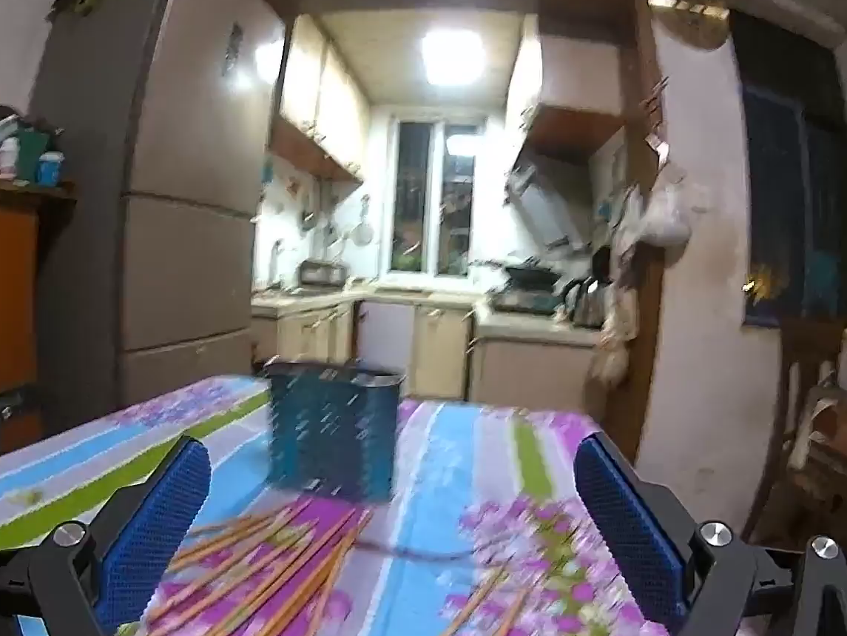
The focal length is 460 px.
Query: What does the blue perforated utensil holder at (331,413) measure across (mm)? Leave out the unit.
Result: 136
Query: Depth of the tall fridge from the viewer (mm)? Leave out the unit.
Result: 868
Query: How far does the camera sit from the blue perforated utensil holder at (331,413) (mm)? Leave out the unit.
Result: 455
